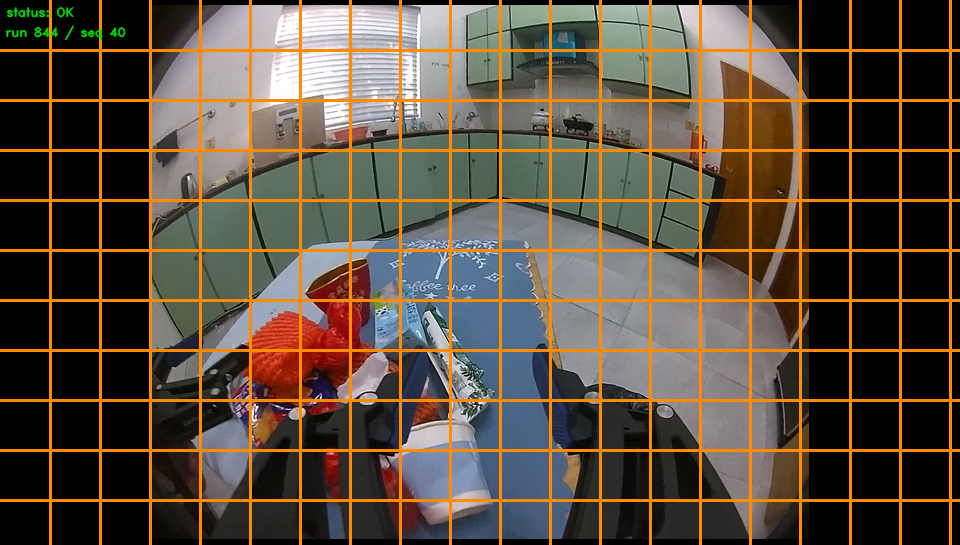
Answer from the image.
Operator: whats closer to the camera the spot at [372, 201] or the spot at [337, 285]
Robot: spot at [337, 285]
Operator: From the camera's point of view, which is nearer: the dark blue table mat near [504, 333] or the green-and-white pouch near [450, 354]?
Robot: green-and-white pouch
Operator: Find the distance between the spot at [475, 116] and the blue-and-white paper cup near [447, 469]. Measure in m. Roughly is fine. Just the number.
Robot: 3.16
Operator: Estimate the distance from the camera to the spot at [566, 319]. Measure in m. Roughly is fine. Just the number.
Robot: 1.08
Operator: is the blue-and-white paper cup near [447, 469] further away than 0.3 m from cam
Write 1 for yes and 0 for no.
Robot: 0
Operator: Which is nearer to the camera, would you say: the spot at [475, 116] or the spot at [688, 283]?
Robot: spot at [688, 283]
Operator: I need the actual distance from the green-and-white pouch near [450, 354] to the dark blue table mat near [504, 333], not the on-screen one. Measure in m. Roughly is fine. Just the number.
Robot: 0.10
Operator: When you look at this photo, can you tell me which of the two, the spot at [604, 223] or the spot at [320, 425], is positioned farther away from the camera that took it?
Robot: spot at [604, 223]
